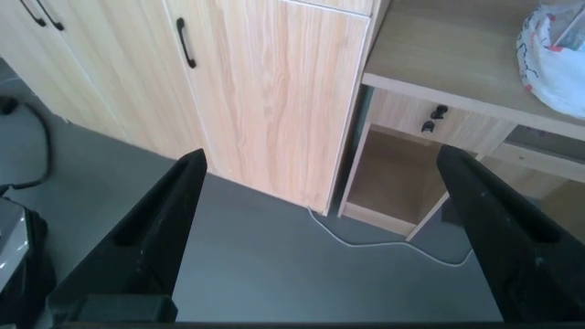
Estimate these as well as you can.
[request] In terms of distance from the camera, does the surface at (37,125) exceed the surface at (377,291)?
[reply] yes
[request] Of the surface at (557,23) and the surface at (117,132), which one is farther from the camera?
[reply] the surface at (117,132)
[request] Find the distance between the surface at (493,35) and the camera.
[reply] around 67.3 centimetres
